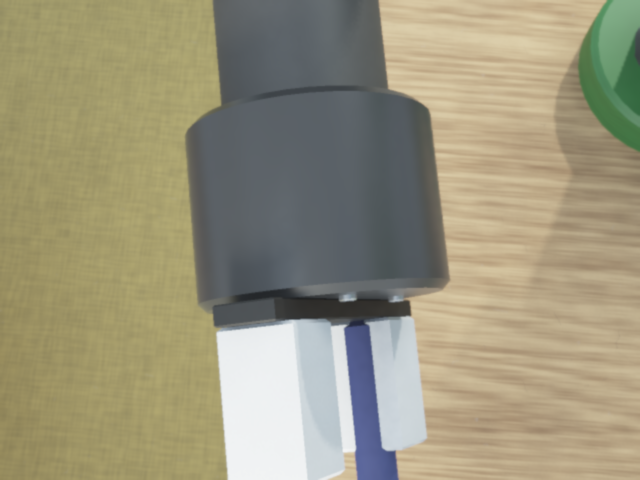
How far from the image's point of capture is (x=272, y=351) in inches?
8.35

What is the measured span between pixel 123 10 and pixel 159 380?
65.7cm

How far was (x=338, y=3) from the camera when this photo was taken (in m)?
0.240

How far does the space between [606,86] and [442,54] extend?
0.114m

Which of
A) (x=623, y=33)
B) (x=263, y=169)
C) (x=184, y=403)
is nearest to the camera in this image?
(x=263, y=169)

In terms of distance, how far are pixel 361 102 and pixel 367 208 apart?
1.15 inches

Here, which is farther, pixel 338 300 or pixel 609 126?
pixel 609 126

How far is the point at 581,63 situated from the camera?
0.570 meters

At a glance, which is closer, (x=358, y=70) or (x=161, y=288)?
(x=358, y=70)

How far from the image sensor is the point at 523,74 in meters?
0.580

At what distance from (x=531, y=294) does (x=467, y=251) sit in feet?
0.162

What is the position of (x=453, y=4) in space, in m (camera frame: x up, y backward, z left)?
(0.170, -0.595, -0.096)

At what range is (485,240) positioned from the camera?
54.5cm

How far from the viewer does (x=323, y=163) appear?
0.218 m

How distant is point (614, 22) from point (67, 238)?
3.293 feet

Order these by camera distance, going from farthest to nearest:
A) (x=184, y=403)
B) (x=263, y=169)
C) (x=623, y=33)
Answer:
(x=184, y=403) → (x=623, y=33) → (x=263, y=169)

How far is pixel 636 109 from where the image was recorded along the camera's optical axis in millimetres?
534

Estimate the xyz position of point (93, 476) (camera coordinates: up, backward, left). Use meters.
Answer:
(-0.353, -1.234, 0.338)

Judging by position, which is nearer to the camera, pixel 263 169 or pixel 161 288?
pixel 263 169

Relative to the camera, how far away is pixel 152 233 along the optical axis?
4.407 feet

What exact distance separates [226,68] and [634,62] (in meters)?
0.384

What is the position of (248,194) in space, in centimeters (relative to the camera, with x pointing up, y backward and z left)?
(1.2, -22.2, 1.9)

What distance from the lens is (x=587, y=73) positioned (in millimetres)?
558
